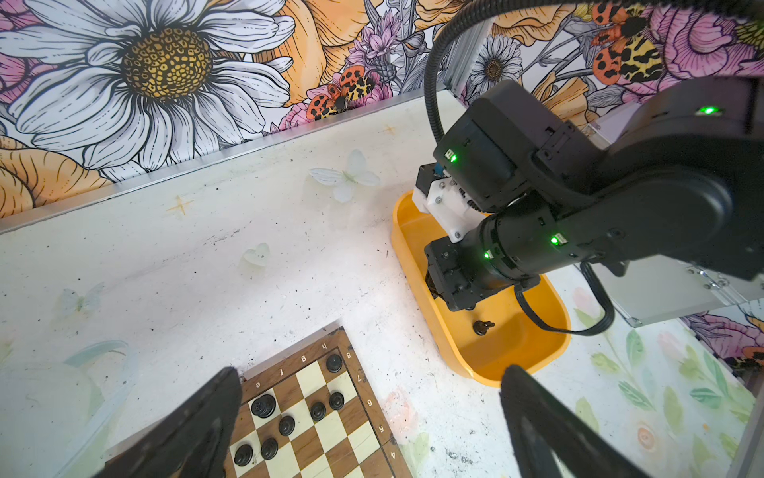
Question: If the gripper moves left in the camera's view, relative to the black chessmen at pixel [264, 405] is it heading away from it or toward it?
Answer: toward it

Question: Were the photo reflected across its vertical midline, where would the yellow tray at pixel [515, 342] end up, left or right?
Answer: left

